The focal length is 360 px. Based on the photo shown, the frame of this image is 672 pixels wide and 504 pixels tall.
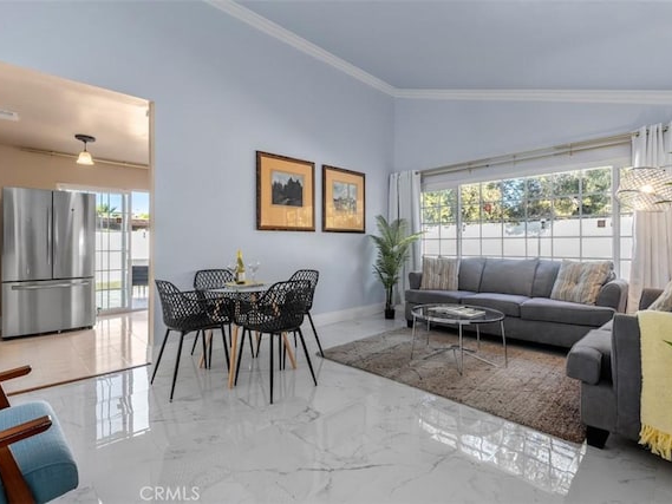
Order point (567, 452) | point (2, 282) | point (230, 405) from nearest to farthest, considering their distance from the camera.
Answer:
point (567, 452), point (230, 405), point (2, 282)

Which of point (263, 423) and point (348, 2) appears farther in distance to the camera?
point (348, 2)

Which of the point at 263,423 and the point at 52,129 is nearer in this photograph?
the point at 263,423

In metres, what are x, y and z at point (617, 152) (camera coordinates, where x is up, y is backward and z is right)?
(1.12, -4.17, 3.18)

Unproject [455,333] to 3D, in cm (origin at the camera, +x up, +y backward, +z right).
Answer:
(-98, -437, 143)

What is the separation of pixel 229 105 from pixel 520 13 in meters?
2.87

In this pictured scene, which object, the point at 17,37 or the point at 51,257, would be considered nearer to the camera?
the point at 17,37

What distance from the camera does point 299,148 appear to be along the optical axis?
4.58m

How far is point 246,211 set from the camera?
401 cm

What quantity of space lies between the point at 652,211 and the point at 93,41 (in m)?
5.17

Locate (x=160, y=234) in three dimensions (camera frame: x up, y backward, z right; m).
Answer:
(0.17, -3.33, -1.66)

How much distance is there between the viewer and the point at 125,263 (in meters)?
6.18

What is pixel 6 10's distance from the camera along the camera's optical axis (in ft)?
8.41

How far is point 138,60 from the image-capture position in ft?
10.4

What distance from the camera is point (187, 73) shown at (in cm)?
350

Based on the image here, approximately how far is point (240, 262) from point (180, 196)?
0.95 metres

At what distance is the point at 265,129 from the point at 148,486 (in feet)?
11.8

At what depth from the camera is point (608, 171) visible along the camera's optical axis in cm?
430

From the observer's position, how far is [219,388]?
8.94 feet

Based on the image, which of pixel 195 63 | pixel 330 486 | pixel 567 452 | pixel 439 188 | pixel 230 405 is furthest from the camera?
pixel 439 188

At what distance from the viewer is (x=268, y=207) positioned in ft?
13.8

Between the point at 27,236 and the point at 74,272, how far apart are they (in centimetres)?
68

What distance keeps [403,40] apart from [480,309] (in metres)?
3.10
